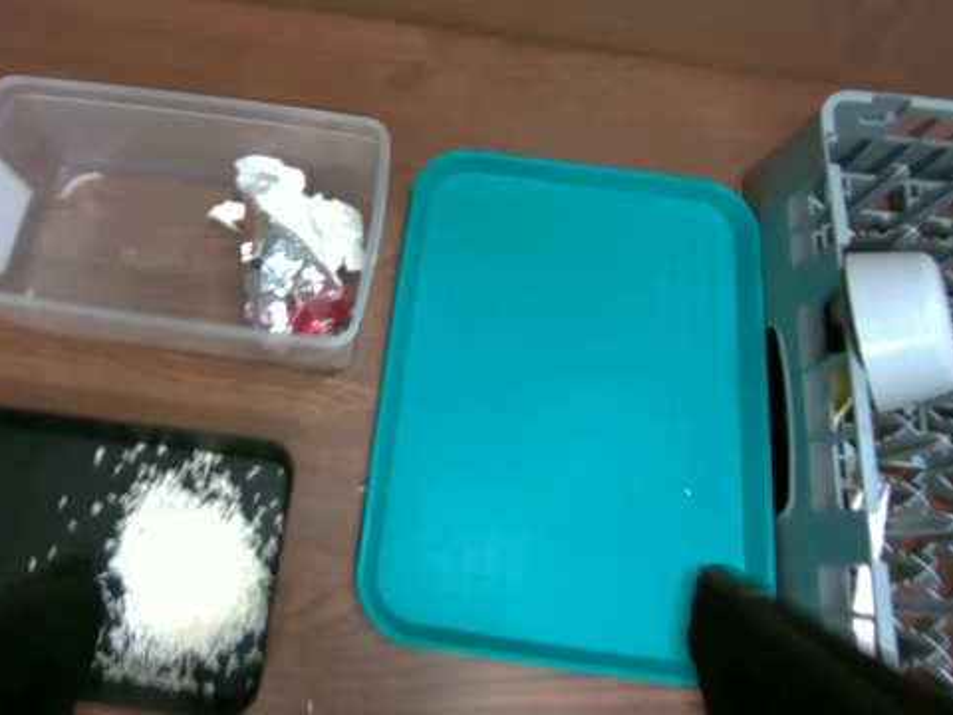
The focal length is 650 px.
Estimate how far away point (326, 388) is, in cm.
52.4
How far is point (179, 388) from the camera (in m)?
0.522
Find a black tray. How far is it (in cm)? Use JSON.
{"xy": [8, 459], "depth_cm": 49.9}
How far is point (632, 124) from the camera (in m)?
0.610
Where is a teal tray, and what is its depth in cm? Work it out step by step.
Location: (568, 473)
Edges: (553, 664), (619, 171)
Size in the image = √((619 − 553)² + (664 − 171)²) = 497 px
True size ≈ 41.1 cm
Distance = focal length × true size ÷ size in the image = 650 × 41.1 ÷ 497 = 53.8 cm
